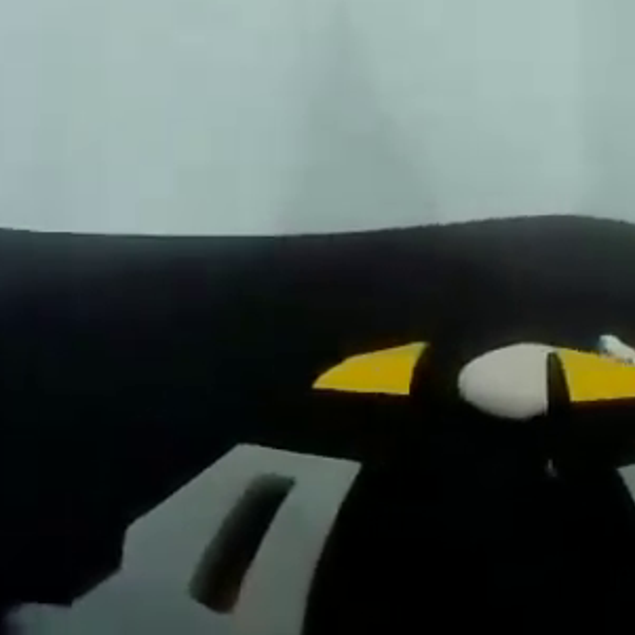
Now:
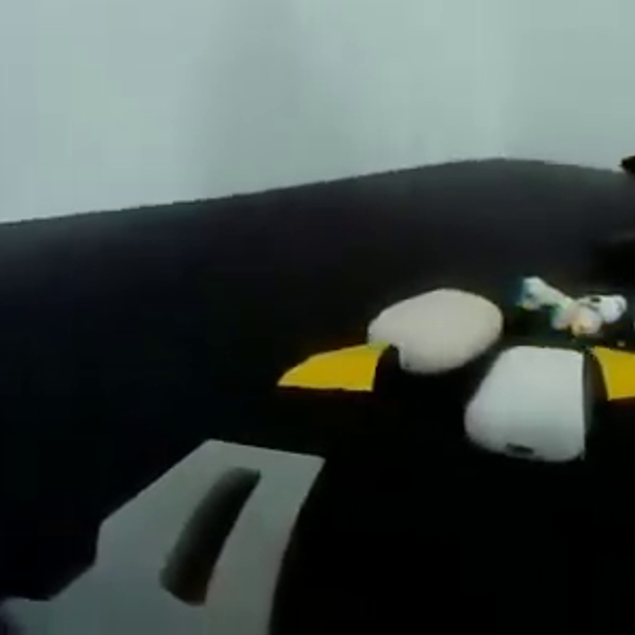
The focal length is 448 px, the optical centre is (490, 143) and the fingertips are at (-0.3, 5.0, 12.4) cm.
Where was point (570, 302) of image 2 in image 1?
out of view
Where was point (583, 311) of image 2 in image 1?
out of view
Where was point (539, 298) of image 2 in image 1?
[613, 354]
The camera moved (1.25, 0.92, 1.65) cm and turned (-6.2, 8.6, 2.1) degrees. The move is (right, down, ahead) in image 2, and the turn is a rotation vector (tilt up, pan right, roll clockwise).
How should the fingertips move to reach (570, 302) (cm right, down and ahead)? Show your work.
In image 1: out of view, so can't triangulate
Depth: about 22.1 cm
Right of the camera: about 4.2 cm
Down from the camera: about 8.3 cm
Offset = (right, down, depth) - fingertips = (4.2, 8.3, 22.1) - (-0.3, 5.0, 12.4) = (4.5, 3.3, 9.7) cm
Between the fingers? no
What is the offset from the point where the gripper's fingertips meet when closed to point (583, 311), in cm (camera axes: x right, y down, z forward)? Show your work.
In image 1: out of view, so can't triangulate
Depth: about 22.1 cm
Right of the camera: about 4.9 cm
Down from the camera: about 8.9 cm
Offset = (right, down, depth) - fingertips = (4.9, 8.9, 22.1) - (-0.3, 5.0, 12.4) = (5.2, 3.9, 9.7) cm
Between the fingers? no
